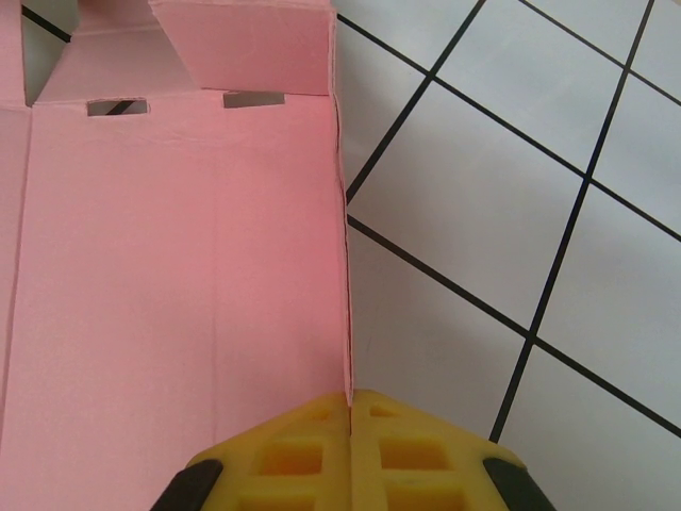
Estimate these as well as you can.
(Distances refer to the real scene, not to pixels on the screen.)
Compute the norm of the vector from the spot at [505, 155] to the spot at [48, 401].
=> ~21.7 cm
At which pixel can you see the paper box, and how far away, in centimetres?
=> [181, 265], 13.7 cm
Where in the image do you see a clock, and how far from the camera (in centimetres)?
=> not in frame
